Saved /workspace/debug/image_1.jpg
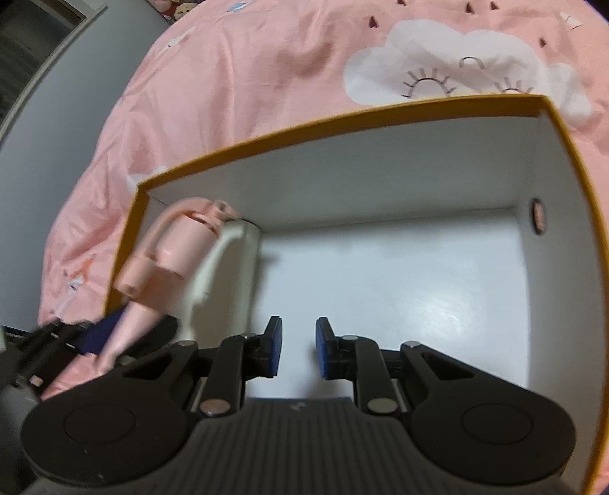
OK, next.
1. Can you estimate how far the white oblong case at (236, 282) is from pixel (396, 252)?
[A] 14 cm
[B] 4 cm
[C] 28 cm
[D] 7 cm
A
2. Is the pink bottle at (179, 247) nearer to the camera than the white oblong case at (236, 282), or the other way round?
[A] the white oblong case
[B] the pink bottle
B
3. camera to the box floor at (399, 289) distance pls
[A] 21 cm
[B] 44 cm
A
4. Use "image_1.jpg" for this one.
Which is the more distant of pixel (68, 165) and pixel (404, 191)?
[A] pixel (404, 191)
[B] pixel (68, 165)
B
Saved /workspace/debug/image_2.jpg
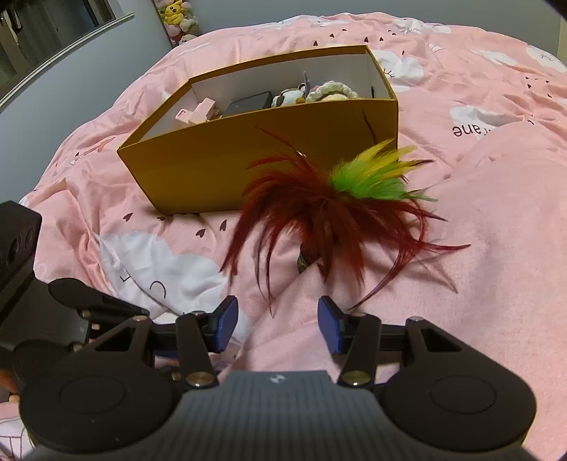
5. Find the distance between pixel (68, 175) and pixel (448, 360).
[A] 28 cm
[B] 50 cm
B
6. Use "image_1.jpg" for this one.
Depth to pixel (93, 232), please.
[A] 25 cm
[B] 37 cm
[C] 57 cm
B
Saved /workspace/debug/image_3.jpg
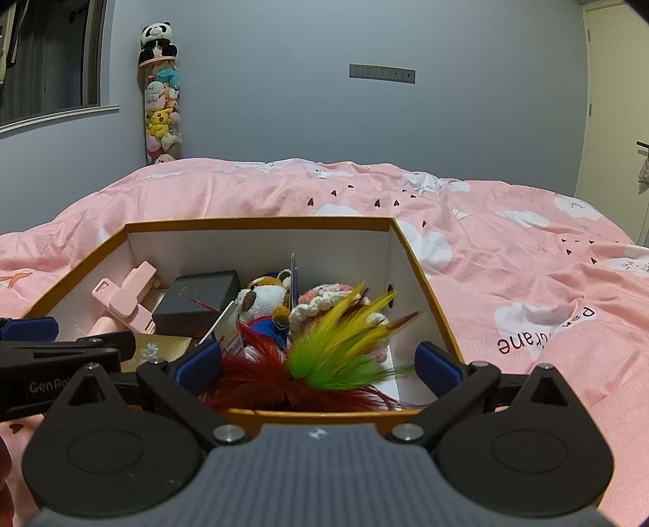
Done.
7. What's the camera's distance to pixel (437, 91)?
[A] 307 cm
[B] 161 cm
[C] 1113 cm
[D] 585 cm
B
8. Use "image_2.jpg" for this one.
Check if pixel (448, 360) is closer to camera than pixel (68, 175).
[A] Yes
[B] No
A
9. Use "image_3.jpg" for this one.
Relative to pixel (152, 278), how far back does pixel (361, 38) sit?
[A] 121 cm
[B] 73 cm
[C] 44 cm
A
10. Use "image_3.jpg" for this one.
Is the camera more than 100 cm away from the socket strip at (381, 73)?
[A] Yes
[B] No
A
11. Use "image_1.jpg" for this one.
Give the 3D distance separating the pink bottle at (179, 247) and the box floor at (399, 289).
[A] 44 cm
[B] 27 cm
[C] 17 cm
C
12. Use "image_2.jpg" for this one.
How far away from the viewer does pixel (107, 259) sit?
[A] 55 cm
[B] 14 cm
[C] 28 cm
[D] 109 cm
C
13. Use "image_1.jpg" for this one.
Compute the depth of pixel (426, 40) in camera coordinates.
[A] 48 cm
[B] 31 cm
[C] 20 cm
C
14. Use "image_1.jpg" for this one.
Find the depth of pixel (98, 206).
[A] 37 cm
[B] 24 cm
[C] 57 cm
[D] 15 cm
A
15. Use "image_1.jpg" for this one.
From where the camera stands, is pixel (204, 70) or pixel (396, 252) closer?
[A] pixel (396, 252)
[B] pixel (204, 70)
A
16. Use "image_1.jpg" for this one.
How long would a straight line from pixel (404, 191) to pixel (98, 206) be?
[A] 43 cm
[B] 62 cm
A
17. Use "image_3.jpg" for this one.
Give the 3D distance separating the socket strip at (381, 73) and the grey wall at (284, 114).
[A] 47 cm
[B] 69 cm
B
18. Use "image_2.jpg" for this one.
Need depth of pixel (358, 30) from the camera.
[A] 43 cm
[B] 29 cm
A
